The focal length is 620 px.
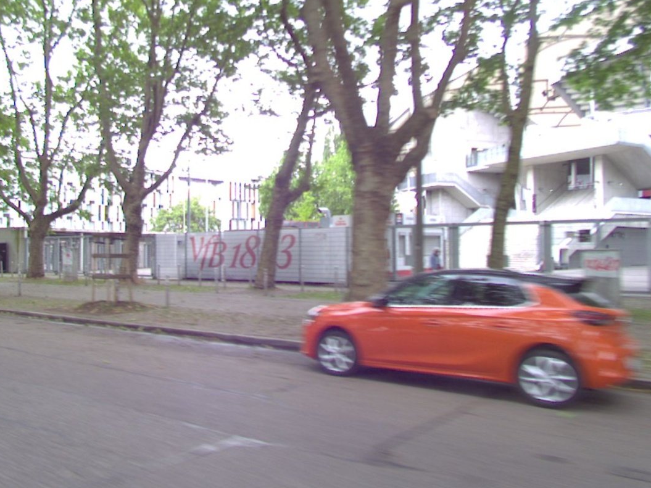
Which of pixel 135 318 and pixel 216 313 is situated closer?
pixel 135 318

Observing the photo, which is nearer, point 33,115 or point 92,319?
point 92,319

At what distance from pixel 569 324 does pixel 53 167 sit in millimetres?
33210

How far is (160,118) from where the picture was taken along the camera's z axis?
25.9 meters

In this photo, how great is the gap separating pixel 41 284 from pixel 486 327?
85.9 ft

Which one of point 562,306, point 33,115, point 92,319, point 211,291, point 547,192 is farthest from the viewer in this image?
point 547,192

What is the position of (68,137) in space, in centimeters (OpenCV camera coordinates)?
(-1519, -615, 3463)

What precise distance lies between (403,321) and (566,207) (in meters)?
61.2

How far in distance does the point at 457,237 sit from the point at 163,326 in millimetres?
14844

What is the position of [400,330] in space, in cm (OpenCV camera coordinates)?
(88, 102, 774)

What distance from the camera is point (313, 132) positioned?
977 inches

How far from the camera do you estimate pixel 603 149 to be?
5768cm

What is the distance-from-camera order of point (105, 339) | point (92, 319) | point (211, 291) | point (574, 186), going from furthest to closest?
point (574, 186) → point (211, 291) → point (92, 319) → point (105, 339)

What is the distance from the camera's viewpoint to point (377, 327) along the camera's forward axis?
7.87m

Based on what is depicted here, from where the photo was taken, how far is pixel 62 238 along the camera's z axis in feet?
148

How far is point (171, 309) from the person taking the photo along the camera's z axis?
16.3 meters

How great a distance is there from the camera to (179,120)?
28.9 meters

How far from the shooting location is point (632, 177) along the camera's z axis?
6119cm

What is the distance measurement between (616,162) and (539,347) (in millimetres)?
58681

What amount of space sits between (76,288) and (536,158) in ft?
159

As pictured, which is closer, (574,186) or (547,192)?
(547,192)

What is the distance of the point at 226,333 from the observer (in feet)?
38.5

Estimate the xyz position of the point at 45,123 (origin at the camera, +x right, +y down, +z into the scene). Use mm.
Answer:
(-14587, -6163, 30330)
